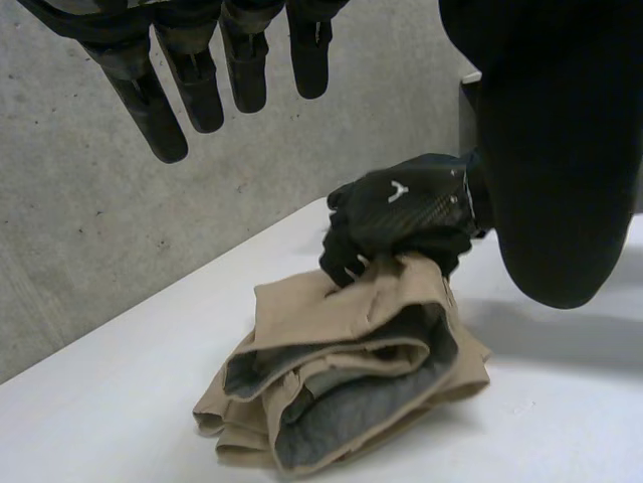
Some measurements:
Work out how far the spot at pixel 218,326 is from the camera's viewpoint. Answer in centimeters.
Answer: 52.5 centimeters
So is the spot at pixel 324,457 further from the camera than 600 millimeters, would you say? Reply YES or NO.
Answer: NO
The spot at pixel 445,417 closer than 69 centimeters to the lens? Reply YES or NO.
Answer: YES
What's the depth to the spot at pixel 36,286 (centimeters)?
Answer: 57.5 centimeters
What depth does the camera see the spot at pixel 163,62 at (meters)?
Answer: 0.694 meters
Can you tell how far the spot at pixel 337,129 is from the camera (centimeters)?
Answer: 106.2 centimeters
